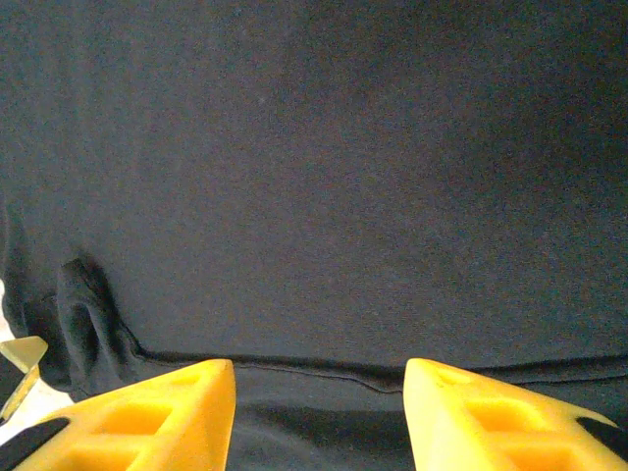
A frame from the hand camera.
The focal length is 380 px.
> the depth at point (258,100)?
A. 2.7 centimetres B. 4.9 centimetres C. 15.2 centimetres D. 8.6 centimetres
C
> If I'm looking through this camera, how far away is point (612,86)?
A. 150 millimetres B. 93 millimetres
B
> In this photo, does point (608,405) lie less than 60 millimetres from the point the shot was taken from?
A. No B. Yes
A
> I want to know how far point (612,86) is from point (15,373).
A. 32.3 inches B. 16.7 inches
B
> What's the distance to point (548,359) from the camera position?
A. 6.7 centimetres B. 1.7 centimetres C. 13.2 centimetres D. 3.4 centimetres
C
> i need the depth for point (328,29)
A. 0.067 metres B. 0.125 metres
B
